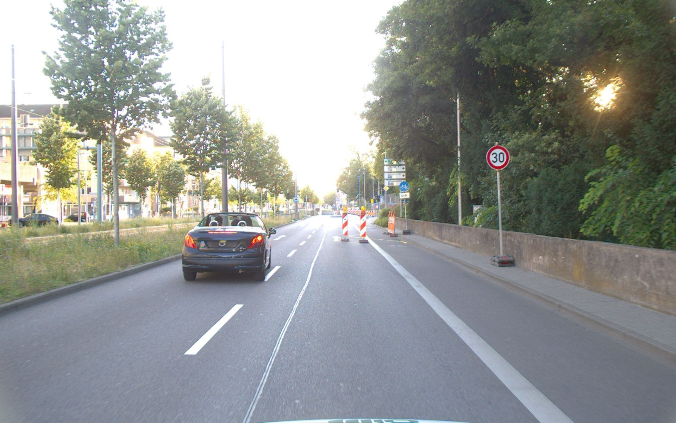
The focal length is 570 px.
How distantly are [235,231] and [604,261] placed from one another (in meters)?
6.75

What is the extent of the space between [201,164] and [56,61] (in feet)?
34.6

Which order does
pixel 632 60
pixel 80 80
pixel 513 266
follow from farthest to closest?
pixel 80 80
pixel 513 266
pixel 632 60

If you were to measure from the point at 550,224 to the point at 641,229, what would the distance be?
441 centimetres

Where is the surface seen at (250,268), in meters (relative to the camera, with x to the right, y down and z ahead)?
(-1.80, 1.12, 10.95)

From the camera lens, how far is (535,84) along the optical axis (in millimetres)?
18789

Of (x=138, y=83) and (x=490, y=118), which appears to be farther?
(x=490, y=118)

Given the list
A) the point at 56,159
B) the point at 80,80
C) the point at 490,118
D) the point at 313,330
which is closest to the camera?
the point at 313,330

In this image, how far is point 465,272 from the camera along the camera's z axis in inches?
548

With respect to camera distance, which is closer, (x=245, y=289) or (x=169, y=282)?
(x=245, y=289)

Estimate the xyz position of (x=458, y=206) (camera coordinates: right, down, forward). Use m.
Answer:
(5.62, -0.09, 27.74)

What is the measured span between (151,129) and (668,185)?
42.1 feet

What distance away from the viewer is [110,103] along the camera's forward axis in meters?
15.1

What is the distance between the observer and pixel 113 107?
49.3ft

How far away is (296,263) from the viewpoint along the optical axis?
50.9ft

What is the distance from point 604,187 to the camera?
39.3 ft

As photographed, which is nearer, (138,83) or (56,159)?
(138,83)

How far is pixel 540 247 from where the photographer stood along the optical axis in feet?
41.4

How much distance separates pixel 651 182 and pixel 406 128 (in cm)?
1826

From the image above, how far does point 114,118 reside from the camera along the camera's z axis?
15.1 meters

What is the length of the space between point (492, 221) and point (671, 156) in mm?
8846

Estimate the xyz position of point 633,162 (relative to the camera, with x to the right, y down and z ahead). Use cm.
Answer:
(507, -76, 994)

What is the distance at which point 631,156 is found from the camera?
10.3m
